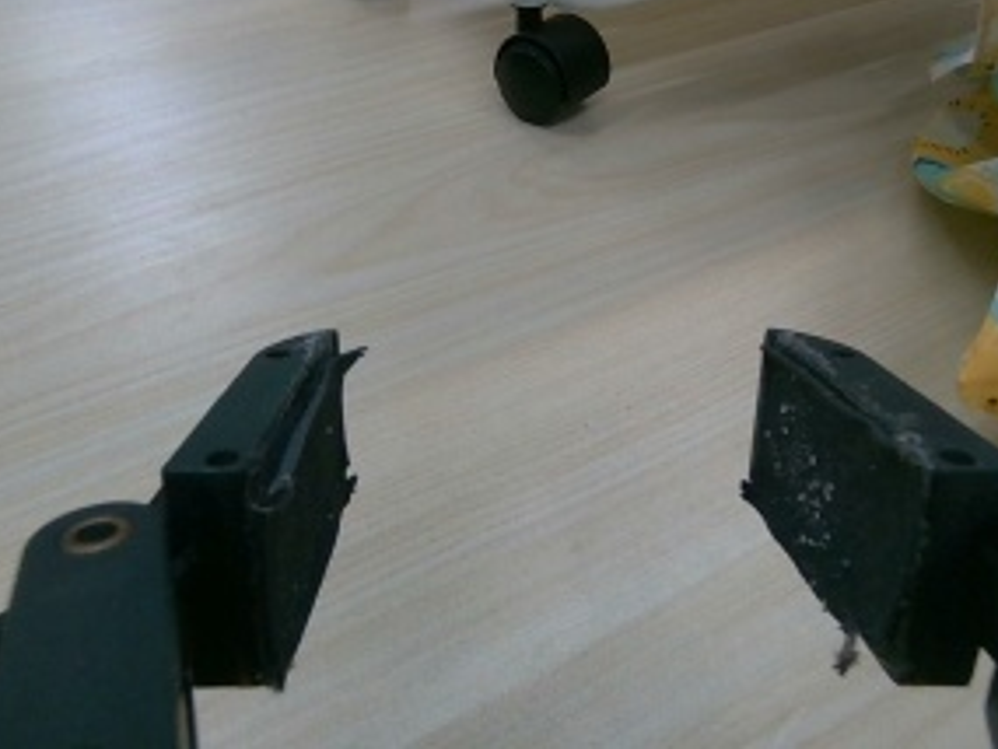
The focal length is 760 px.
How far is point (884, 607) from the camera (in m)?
0.076
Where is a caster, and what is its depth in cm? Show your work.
Pixel: (555, 57)
Opposite edges: (495, 68), (607, 68)
Span in pixels = 607 − 495 = 112 px
Physical span ≈ 4.3 cm
Distance from the camera = focal length × physical span ÷ span in pixels = 760 × 4.3 ÷ 112 = 29.2 cm
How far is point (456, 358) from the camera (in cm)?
21.4
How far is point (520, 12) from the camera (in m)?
0.294
